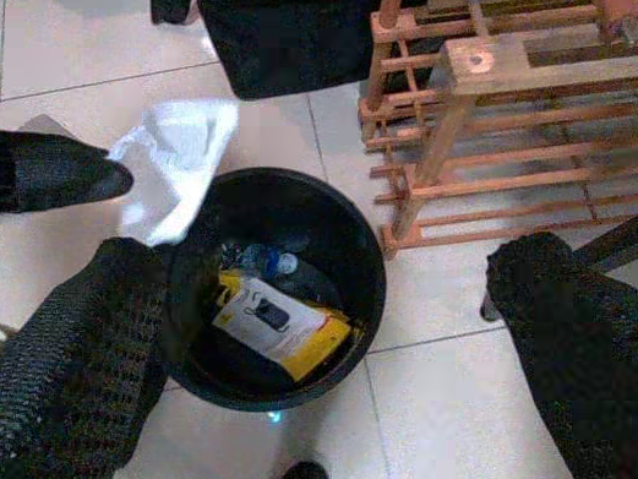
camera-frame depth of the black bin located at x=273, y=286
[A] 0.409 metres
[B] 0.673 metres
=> [B] 0.673 metres
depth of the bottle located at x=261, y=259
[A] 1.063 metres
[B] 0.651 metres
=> [B] 0.651 metres
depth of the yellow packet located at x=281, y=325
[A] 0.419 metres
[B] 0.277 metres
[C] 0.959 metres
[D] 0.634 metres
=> [D] 0.634 metres
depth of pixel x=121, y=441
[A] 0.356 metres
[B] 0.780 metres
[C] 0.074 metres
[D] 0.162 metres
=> [C] 0.074 metres
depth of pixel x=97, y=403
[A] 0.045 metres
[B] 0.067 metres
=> [B] 0.067 metres
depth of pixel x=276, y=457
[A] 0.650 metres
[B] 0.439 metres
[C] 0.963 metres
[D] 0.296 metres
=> [A] 0.650 metres
